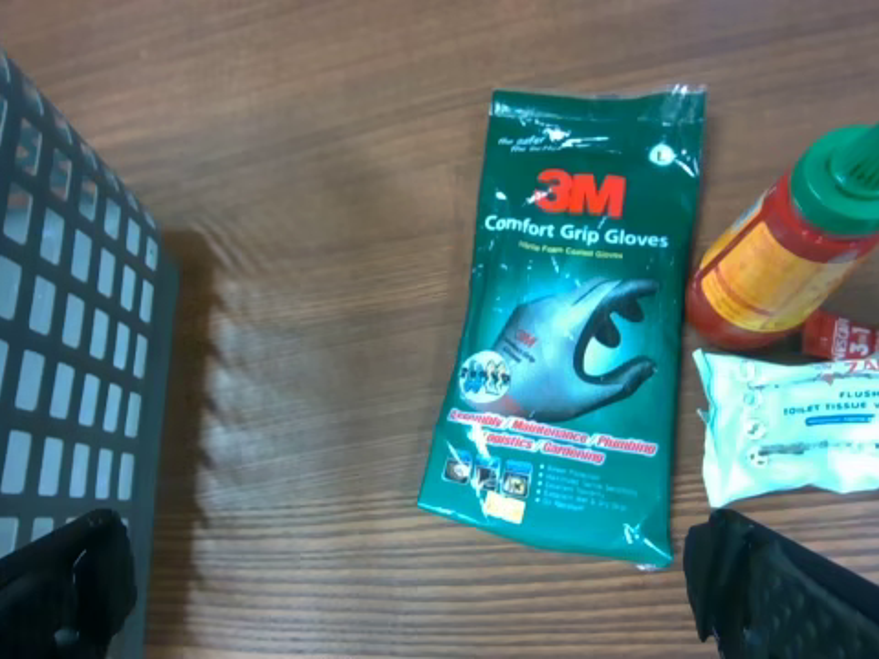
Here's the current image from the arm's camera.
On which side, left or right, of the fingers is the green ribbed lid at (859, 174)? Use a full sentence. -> With the gripper as reference, the green ribbed lid at (859, 174) sits to the right.
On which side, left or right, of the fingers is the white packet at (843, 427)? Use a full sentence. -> With the gripper as reference, the white packet at (843, 427) sits to the right.
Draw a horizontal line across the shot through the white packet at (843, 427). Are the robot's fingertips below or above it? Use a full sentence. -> The robot's fingertips appear below the white packet at (843, 427) in the shot.
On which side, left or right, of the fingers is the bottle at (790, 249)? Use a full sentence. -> With the gripper as reference, the bottle at (790, 249) sits to the right.
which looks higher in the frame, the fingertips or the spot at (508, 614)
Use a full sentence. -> The fingertips are higher in the frame.
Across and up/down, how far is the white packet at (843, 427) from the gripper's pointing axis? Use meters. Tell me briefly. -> You'd move 0.213 m right and 0.102 m down.
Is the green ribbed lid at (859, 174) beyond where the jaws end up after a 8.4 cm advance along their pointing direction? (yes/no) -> Yes
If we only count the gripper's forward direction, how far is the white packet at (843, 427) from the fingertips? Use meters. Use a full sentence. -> The axial distance from the jaws to the white packet at (843, 427) is 0.174 m.
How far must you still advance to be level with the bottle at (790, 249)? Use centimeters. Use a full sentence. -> The approach depth from the fingertips to the bottle at (790, 249) is about 16.5 cm.
